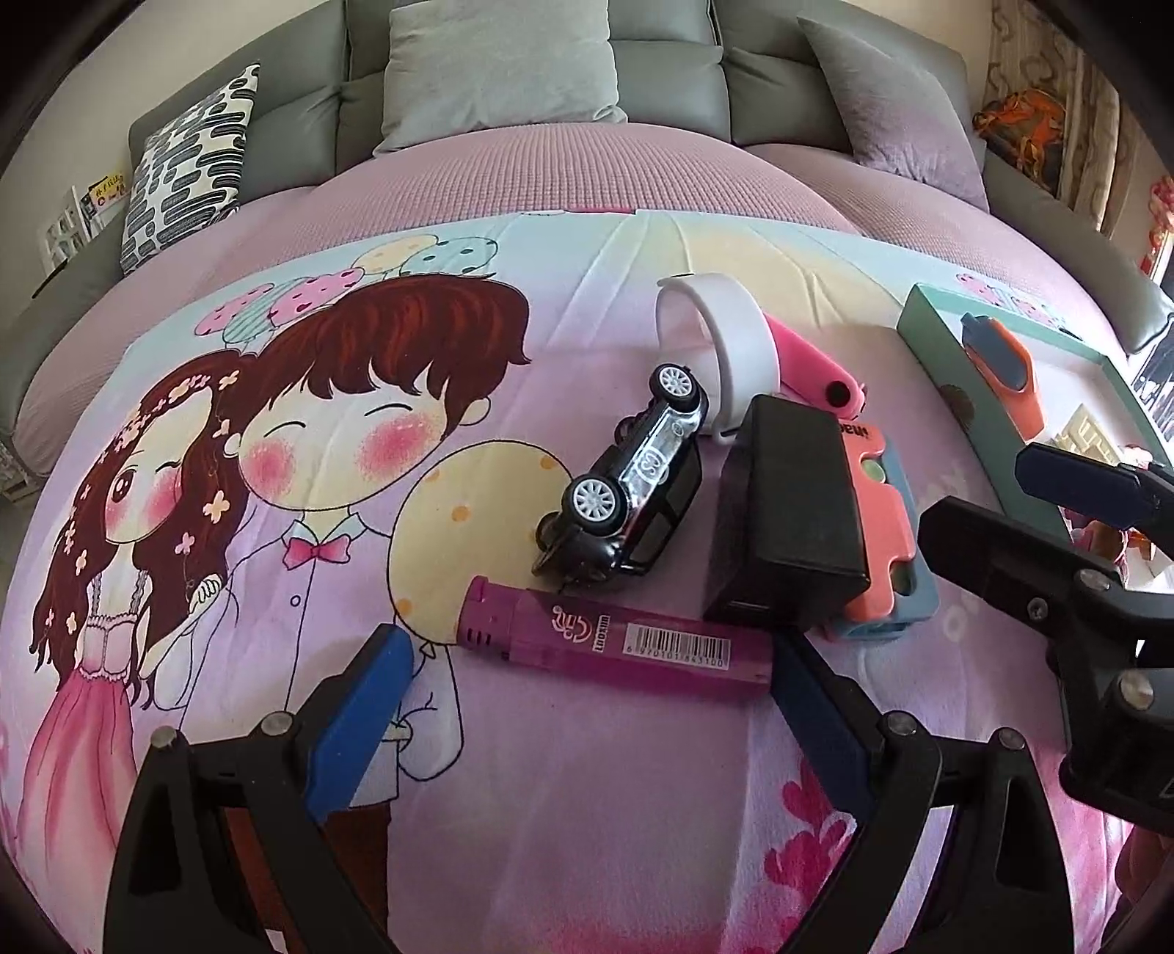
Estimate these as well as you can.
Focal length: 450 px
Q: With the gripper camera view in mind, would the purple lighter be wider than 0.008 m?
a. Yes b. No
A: a
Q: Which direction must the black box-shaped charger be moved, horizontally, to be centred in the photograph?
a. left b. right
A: a
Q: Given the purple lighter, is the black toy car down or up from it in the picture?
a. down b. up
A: b
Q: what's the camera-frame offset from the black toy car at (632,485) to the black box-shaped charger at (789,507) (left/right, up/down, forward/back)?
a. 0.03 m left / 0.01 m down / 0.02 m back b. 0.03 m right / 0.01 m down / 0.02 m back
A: b
